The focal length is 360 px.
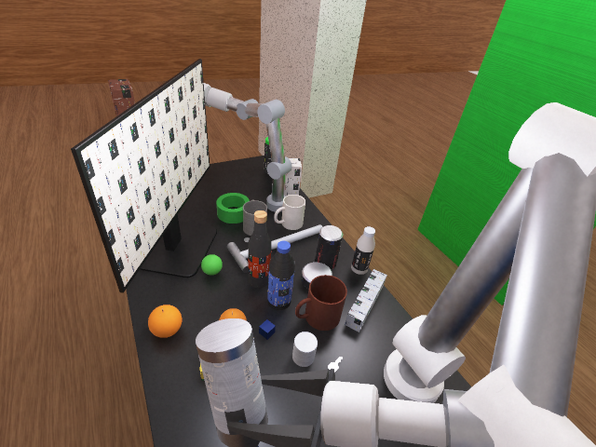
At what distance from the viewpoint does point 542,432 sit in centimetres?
33.5

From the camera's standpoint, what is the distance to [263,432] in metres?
0.41

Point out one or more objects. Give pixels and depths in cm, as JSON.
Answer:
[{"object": "bottle", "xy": [259, 252], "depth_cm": 89.2}, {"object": "can", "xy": [329, 246], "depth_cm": 98.5}, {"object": "mug", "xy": [319, 310], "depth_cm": 84.3}, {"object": "hammer", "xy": [291, 238], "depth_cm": 111.1}]

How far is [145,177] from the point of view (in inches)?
31.15

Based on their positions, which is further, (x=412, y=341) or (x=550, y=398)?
(x=412, y=341)

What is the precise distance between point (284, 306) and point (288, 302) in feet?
0.05

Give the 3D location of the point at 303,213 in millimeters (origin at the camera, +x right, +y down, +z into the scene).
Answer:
(17, -32, 1158)

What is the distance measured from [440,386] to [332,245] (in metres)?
0.42

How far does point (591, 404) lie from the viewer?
143.7cm

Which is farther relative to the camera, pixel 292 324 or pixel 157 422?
pixel 292 324

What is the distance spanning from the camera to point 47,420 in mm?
1222

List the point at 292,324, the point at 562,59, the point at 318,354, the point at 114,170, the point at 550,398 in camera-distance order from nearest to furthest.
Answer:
the point at 550,398 < the point at 114,170 < the point at 318,354 < the point at 292,324 < the point at 562,59

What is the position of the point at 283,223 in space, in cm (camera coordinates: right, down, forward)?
(-4.8, -0.2, 117.9)

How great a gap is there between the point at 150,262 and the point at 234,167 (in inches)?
23.08

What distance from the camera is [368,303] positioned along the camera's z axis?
2.984ft

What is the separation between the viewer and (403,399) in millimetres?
752

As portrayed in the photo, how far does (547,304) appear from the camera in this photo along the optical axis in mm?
387

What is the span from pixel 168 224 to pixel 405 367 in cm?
67.3
